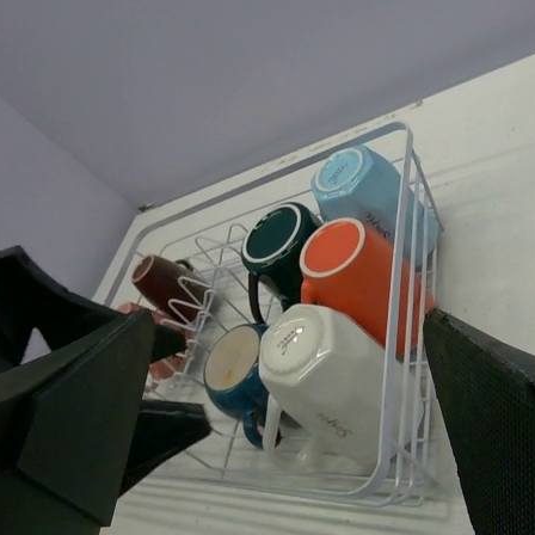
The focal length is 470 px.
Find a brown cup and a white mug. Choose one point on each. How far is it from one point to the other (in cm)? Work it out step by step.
Brown cup: at (157, 275), depth ≈ 56.0 cm
White mug: at (321, 364), depth ≈ 27.9 cm
Offset in the image plane ≈ 18.2 cm
Depth offset = 56.0 - 27.9 = 28.1 cm
Distance = √(offset in the image plane² + depth offset²) = √(18.2² + 28.1²) = 33.5 cm
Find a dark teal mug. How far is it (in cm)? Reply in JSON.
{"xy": [274, 243], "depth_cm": 43.3}
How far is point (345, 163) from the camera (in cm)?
39.2
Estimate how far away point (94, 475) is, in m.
0.108
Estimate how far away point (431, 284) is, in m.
0.426
